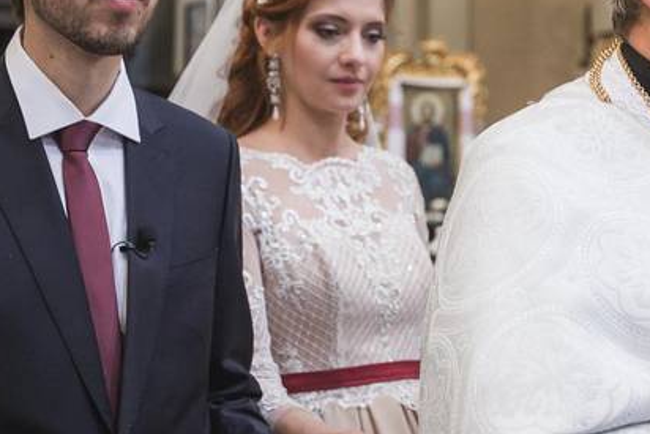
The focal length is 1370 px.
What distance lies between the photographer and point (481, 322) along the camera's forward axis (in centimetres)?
162

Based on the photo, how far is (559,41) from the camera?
48.1 feet

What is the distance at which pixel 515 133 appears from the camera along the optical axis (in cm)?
179

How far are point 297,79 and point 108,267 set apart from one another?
1.15 metres

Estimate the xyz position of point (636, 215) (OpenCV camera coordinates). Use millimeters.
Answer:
(383, -3, 1698)

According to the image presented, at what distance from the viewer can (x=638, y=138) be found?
1800mm

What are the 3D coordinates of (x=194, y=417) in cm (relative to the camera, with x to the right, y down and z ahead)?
(-18, 27, 186)

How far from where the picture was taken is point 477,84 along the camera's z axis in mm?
8612

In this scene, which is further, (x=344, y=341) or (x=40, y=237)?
(x=344, y=341)

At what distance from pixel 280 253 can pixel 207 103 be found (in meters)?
0.67

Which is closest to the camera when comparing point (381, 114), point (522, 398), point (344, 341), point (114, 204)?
point (522, 398)

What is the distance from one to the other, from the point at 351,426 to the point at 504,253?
104 centimetres

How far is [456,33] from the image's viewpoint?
1459 centimetres

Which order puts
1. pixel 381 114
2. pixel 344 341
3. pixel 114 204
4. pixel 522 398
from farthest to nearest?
1. pixel 381 114
2. pixel 344 341
3. pixel 114 204
4. pixel 522 398

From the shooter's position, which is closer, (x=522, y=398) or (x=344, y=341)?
(x=522, y=398)

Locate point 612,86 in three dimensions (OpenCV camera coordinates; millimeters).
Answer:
(393, -179, 1876)

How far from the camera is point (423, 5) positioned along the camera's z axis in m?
14.5

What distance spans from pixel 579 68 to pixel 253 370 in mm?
10445

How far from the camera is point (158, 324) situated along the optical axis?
5.84 ft

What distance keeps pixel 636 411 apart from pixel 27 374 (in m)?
0.72

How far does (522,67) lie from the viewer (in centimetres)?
1487

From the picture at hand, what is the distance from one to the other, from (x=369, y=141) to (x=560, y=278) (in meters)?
2.19
